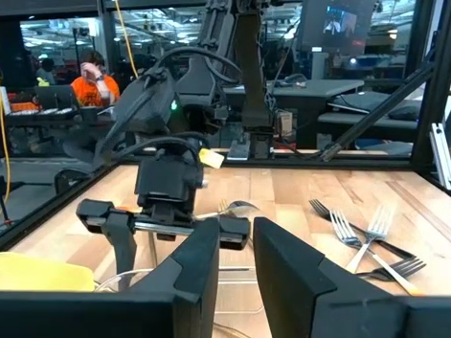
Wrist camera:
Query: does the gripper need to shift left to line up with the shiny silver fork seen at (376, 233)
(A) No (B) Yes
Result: A
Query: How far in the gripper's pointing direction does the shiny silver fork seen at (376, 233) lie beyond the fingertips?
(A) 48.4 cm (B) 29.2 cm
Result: B
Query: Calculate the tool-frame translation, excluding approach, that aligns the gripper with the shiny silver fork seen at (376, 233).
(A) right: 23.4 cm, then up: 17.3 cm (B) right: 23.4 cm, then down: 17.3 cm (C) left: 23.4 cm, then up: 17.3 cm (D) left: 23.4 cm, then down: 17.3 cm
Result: B
